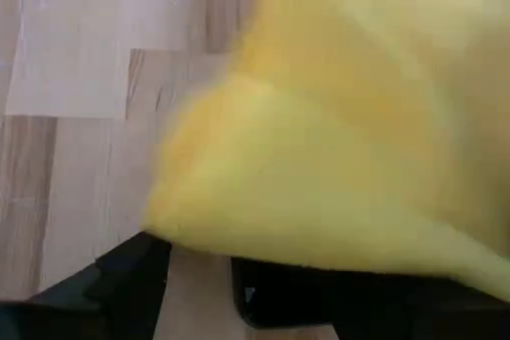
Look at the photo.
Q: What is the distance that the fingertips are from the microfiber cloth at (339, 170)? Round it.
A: That's about 4 cm.
